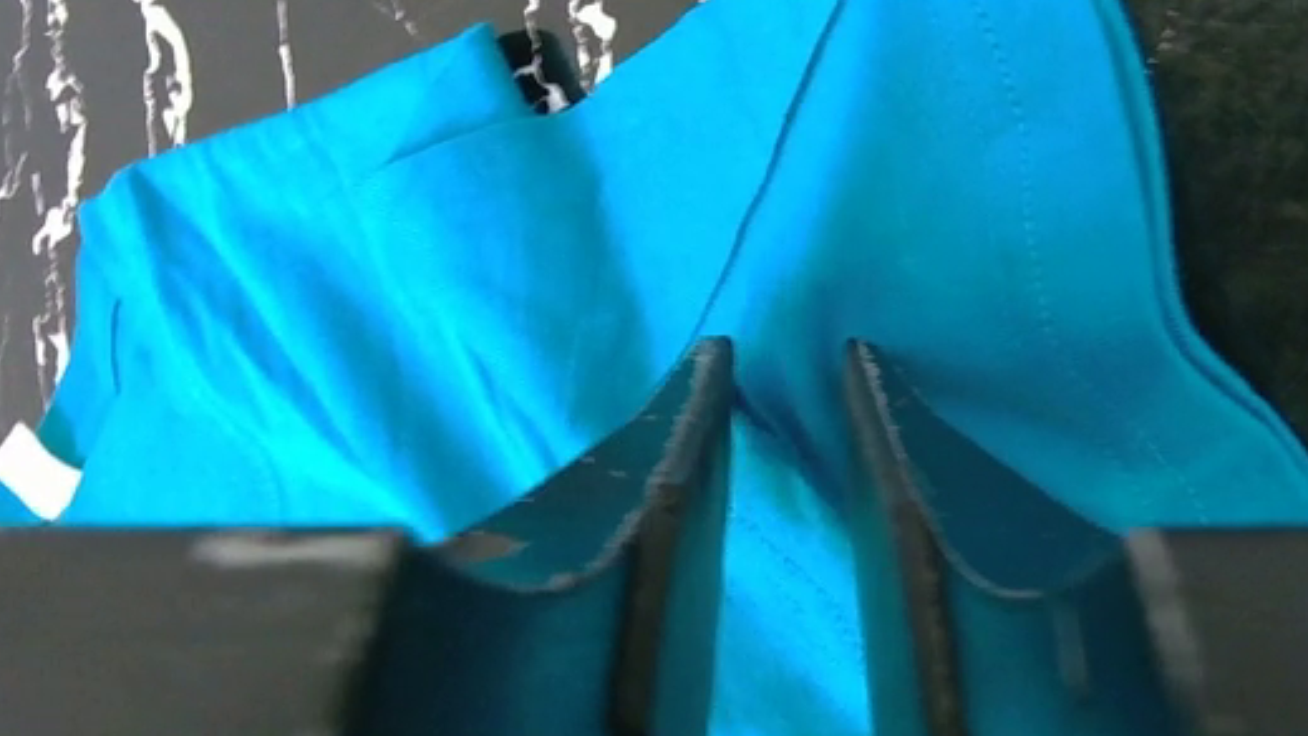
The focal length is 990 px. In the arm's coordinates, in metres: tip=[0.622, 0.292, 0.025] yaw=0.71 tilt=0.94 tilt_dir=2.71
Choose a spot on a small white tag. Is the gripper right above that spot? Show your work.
Small white tag: at (39, 477)
Going straight down, the gripper lands at: (784, 363)
Offset right in the picture ~ -0.250 m
Offset up in the picture ~ -0.053 m
Picture right, in the arm's axes = (cos(yaw), sin(yaw)) = (cos(0.71), sin(0.71)) = (0.758, 0.652)
Picture up, in the arm's axes = (-sin(yaw), cos(yaw)) = (-0.652, 0.758)
Move = offset right * picture right + offset up * picture up = -0.250 * (0.758, 0.652) + (-0.053) * (-0.652, 0.758) = (-0.155, -0.203) m
Goal = tip + move = (0.622, 0.292) + (-0.155, -0.203) = (0.467, 0.089) m
Length of the move = sqrt((-0.155)**2 + (-0.203)**2) = 0.255 m
Lined up (within 0.02 m)? 0.255 >= 0.02, so no
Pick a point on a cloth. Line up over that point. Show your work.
Cloth: at (369, 306)
Going straight down, the gripper lands at: (784, 363)
Offset right in the picture ~ -0.098 m
Offset up in the picture ~ 0.004 m
Picture right, in the arm's axes = (cos(yaw), sin(yaw)) = (cos(0.71), sin(0.71)) = (0.758, 0.652)
Picture up, in the arm's axes = (-sin(yaw), cos(yaw)) = (-0.652, 0.758)
Move = offset right * picture right + offset up * picture up = -0.098 * (0.758, 0.652) + 0.004 * (-0.652, 0.758) = (-0.077, -0.061) m
Goal = tip + move = (0.622, 0.292) + (-0.077, -0.061) = (0.545, 0.231) m
Length of the move = sqrt((-0.077)**2 + (-0.061)**2) = 0.098 m
Already lined up (within 0.02 m)? 0.098 >= 0.02, so no
